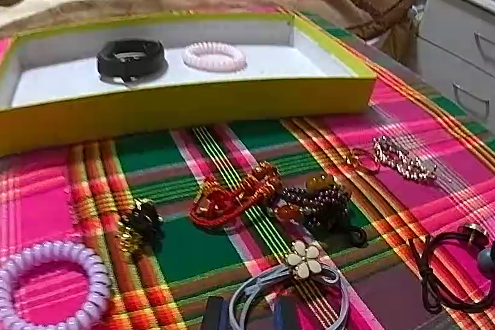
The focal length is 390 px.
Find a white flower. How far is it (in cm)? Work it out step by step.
Pixel: (303, 260)
Edges: (295, 240), (311, 274)
Size in the image = √((311 − 295)² + (274 − 240)²) = 38 px
True size ≈ 1.6 cm
Depth = focal length × true size ÷ size in the image = 390 × 1.6 ÷ 38 = 16.4 cm
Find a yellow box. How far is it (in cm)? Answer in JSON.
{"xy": [75, 103], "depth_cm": 20.3}
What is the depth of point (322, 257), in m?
0.184
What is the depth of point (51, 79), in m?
0.281
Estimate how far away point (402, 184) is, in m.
0.236
